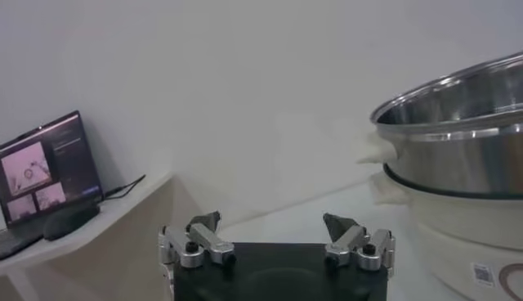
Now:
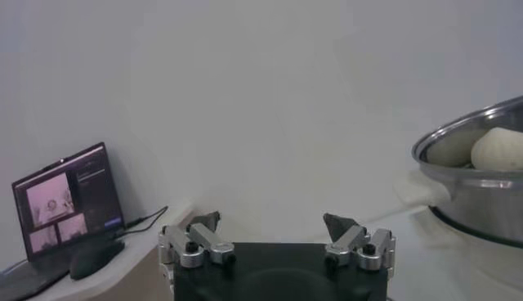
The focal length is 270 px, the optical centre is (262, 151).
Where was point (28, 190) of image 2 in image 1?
[3, 160]
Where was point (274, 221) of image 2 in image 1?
[249, 189]
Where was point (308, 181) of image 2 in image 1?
[283, 151]
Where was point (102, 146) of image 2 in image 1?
[77, 114]
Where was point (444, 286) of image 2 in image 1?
[397, 243]
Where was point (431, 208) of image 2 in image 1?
[383, 166]
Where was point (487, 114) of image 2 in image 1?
[444, 83]
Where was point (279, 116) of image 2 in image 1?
[254, 86]
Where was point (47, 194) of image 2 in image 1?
[23, 163]
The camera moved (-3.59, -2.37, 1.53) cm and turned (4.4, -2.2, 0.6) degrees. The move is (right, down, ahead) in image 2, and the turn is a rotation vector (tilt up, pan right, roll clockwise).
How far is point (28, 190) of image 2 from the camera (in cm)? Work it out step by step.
Same point in image 1: (3, 160)
Lens distortion: small
Without the rotation = (3, 160) rotated by (-4.4, 2.2, -0.6) degrees = (21, 183)
Shift in x = 21 − 28 = -7 px, too small to triangulate
Depth by eye ≈ 79.3 cm
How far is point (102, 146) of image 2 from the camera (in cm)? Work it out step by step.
Same point in image 1: (77, 114)
Lens distortion: small
Without the rotation = (77, 114) rotated by (-4.4, 2.2, -0.6) degrees = (93, 137)
Shift in x = 93 − 102 = -9 px, too small to triangulate
Depth by eye ≈ 72.9 cm
